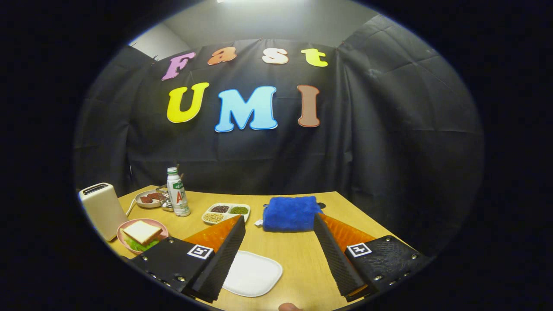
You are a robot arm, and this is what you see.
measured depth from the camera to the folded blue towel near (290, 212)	37.4 centimetres
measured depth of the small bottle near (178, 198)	36.8 centimetres
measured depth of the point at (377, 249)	5.5 centimetres
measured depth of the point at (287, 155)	78.4 centimetres
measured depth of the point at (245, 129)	74.2 centimetres
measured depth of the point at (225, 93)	72.7 centimetres
